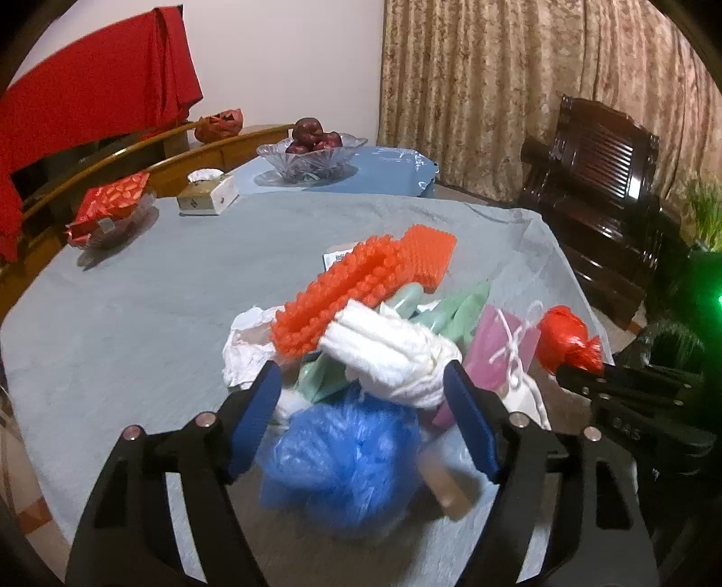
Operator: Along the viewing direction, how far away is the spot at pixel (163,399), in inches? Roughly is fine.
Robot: 8 inches.
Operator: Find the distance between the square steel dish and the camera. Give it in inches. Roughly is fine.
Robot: I can't find the square steel dish in this picture.
